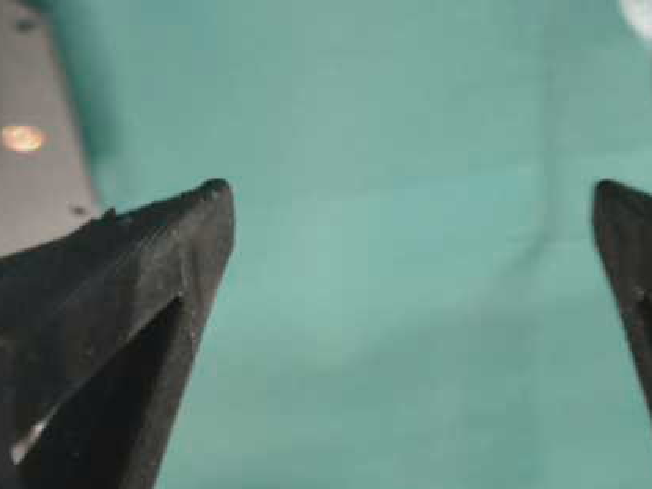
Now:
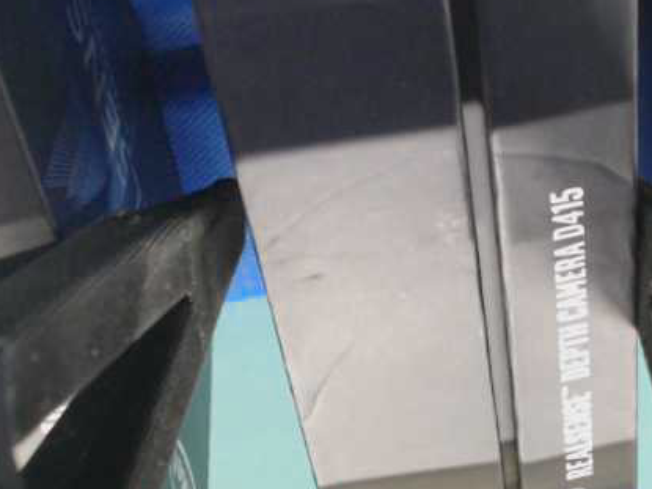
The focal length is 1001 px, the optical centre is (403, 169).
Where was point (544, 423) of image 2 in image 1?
out of view
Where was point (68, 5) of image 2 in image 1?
out of view
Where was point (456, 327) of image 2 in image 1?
out of view
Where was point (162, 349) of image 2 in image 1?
on the gripper
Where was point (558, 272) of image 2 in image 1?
out of view
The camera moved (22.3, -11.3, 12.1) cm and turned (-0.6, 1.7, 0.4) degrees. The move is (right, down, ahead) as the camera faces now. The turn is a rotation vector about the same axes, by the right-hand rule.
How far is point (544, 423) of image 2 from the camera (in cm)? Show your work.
Match in image 1: out of view, so can't triangulate
Estimated depth ≈ 16.0 cm
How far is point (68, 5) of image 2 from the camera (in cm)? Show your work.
Match in image 1: out of view, so can't triangulate
Estimated depth ≈ 15.7 cm
